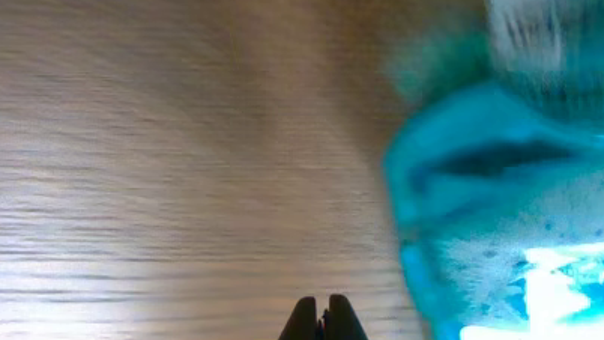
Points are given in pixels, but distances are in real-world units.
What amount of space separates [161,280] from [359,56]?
8.1 centimetres

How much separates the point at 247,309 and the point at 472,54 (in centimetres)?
9.2

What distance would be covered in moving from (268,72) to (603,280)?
0.084m

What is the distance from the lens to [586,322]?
0.112 m

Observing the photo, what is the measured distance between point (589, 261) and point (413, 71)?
0.183 feet

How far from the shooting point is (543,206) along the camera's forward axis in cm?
9.3

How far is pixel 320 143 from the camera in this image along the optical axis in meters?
0.102

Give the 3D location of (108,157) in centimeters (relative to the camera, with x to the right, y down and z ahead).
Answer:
(-4.1, -0.3, 10.6)

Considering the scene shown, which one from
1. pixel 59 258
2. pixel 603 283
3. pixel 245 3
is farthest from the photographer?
pixel 59 258

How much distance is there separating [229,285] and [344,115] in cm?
6.1

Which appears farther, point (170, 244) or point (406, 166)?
point (170, 244)

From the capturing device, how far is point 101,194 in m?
0.113

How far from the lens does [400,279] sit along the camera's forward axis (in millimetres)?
130

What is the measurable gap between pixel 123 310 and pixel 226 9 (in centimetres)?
9.5

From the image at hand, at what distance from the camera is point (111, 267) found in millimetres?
129

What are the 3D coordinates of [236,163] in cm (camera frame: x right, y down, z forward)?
(-1.4, -0.2, 10.6)

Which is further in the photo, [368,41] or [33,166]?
[33,166]

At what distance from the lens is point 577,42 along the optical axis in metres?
0.077

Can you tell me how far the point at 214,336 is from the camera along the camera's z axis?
148 millimetres

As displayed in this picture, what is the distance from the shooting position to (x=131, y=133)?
10.2cm

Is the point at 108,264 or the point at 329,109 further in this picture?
the point at 108,264

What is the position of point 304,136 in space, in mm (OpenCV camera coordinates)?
(1, -7, 101)

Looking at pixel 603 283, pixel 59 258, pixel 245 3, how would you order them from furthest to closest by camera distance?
pixel 59 258
pixel 603 283
pixel 245 3
